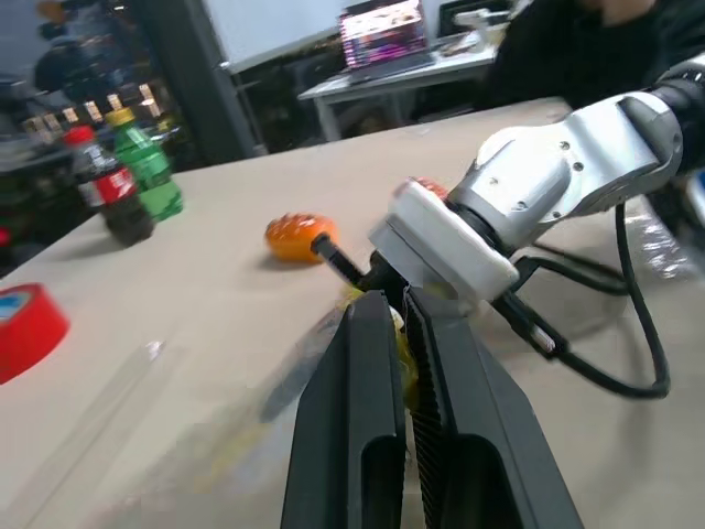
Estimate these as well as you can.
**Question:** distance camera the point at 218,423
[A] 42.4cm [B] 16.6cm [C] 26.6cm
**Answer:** C

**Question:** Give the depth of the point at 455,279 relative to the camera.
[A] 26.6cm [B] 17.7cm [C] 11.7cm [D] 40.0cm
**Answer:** B

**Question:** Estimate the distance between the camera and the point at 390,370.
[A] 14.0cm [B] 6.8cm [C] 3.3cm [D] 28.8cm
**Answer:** B

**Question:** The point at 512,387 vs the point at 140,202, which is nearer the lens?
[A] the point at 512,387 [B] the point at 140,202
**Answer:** A

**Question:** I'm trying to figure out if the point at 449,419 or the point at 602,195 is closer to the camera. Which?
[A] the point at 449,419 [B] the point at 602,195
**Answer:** A

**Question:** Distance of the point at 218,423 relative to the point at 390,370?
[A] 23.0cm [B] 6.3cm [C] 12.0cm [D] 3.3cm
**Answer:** A

